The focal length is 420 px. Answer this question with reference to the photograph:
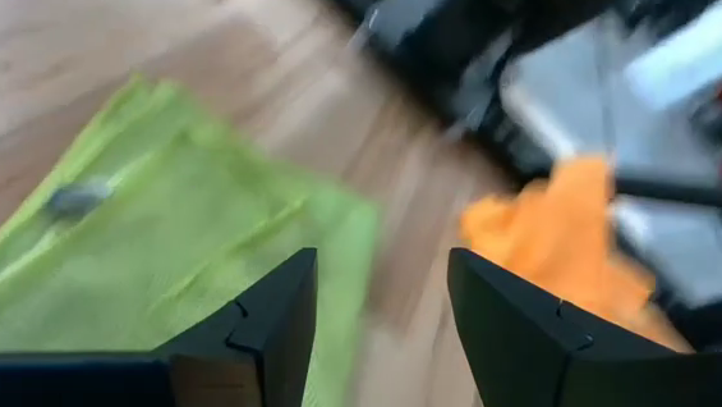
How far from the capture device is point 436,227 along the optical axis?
0.29m

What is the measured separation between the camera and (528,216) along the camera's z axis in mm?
302

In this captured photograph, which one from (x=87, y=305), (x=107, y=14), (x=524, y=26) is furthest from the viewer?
(x=524, y=26)

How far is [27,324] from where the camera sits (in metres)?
0.14

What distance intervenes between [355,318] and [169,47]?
0.18 m

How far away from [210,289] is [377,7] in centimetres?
27.1

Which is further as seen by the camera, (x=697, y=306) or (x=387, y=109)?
(x=697, y=306)

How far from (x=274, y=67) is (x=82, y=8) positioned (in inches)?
4.20

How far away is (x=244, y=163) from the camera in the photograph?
0.720 feet

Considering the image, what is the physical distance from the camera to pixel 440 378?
0.756 feet

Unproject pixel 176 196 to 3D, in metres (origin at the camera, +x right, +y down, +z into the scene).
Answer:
(-0.085, -0.003, 0.189)

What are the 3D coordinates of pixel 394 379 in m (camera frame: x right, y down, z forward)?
(0.017, 0.090, 0.213)

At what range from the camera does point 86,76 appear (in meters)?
0.19

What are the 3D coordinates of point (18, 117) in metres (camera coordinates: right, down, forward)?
(-0.140, -0.035, 0.164)

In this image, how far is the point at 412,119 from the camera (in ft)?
1.10

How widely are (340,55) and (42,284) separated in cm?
24.5

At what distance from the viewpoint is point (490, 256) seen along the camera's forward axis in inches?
11.41

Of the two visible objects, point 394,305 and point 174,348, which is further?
point 394,305

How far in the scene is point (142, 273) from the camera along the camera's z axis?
16.6 cm

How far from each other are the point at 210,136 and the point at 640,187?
342 millimetres

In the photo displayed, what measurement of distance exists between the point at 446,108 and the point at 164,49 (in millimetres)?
214

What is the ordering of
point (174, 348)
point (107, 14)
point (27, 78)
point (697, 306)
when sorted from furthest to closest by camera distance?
1. point (697, 306)
2. point (107, 14)
3. point (27, 78)
4. point (174, 348)
